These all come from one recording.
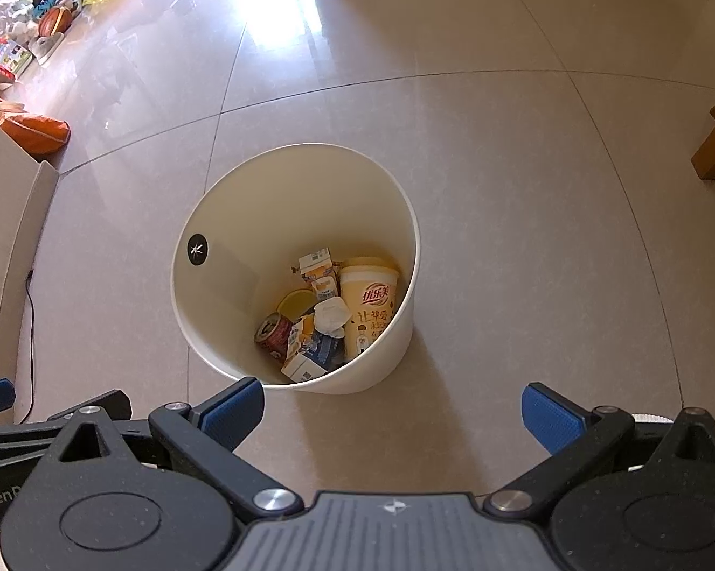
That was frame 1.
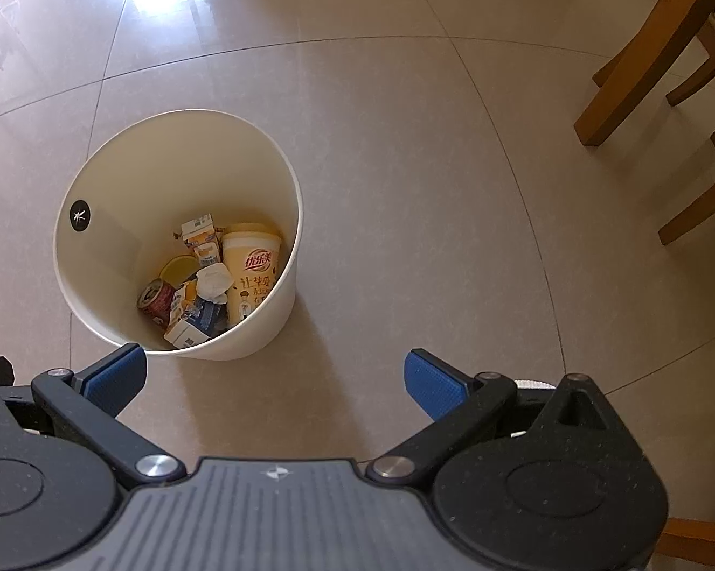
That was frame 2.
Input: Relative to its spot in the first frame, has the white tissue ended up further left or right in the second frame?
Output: left
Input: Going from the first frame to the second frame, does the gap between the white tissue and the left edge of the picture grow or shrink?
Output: shrink
